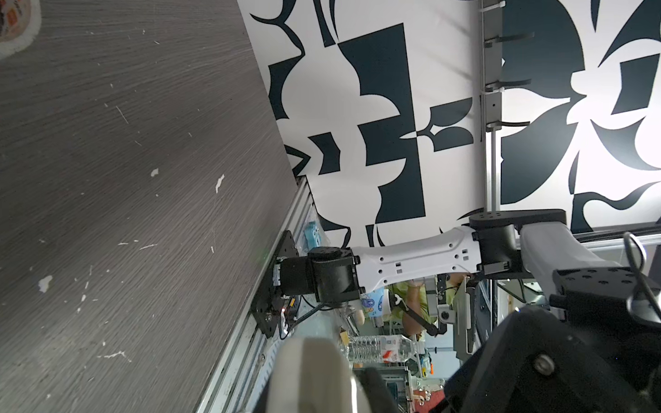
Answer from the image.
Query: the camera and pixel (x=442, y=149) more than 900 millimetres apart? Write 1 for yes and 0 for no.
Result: 0
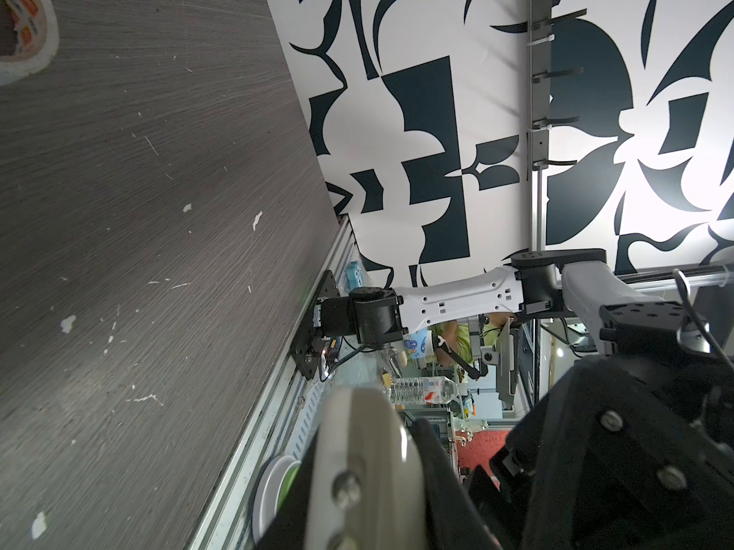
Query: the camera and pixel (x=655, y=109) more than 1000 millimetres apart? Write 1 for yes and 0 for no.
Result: 0
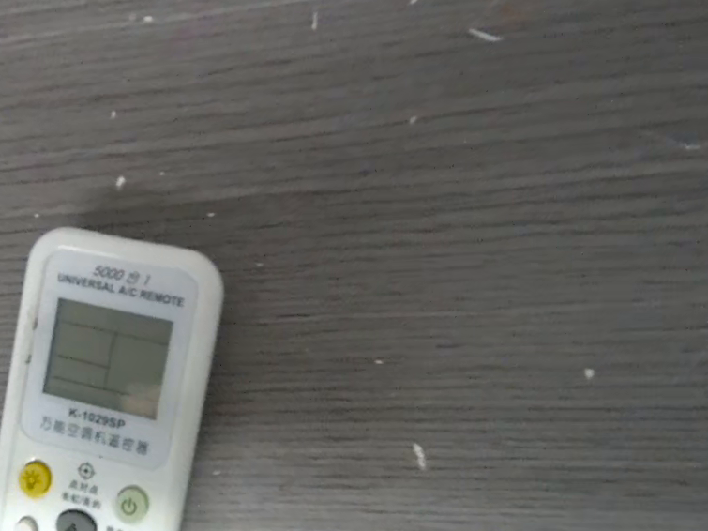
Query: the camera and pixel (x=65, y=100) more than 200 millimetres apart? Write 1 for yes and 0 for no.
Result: 0
